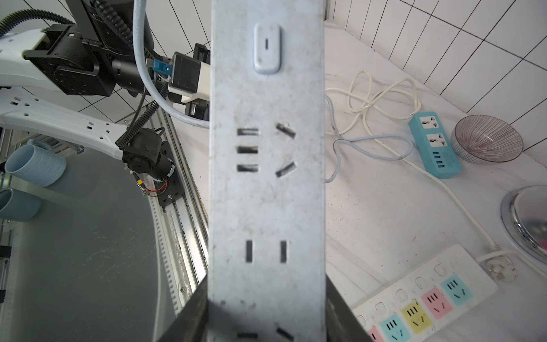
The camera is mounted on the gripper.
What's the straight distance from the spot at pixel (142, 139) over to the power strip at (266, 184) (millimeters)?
480 mm

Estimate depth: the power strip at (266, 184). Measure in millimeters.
72 mm

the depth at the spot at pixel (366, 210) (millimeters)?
444 mm

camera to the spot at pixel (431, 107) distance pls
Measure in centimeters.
54 cm

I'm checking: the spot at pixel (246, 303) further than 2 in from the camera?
yep

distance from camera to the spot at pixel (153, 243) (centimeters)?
46 cm

